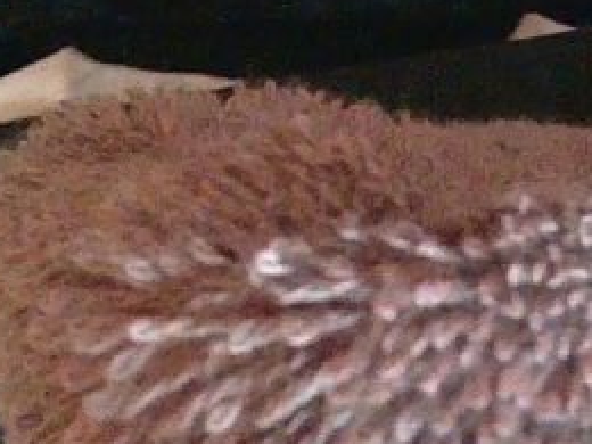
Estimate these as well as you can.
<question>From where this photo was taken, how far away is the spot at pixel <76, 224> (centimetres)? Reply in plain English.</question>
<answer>The depth of the spot at pixel <76, 224> is 7.7cm.</answer>
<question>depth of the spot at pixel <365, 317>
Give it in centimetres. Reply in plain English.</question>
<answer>In this image, the depth of the spot at pixel <365, 317> is roughly 6.3cm.</answer>
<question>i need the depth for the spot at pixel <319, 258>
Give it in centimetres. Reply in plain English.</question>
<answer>The estimated depth of the spot at pixel <319, 258> from the camera is 6.6cm.</answer>
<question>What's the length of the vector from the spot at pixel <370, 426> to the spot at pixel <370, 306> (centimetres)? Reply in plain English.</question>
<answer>The segment joining the spot at pixel <370, 426> and the spot at pixel <370, 306> has a length of 0.9cm.</answer>
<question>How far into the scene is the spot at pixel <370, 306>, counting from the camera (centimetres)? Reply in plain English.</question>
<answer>The depth at the spot at pixel <370, 306> is 6.3cm.</answer>
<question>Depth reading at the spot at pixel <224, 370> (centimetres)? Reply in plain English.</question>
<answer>Looking through the camera, the spot at pixel <224, 370> is about 6.4cm away.</answer>
